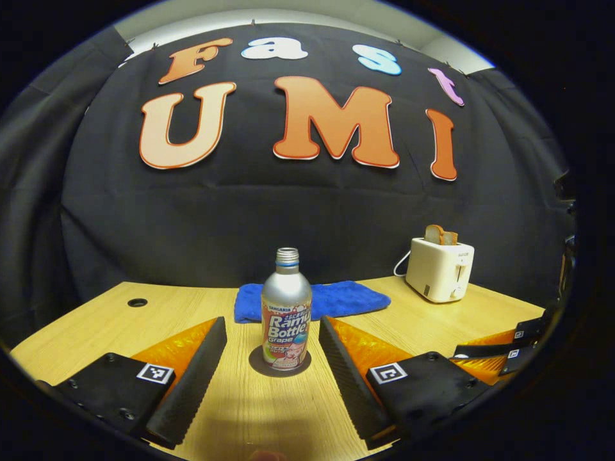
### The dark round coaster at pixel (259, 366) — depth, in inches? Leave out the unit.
8.4

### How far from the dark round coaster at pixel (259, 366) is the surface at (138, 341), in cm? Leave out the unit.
22.1

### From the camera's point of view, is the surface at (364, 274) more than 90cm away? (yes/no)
no

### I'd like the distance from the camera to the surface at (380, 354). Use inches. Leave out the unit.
3.6

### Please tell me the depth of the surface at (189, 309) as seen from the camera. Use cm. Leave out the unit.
36.4

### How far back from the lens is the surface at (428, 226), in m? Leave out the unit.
0.551

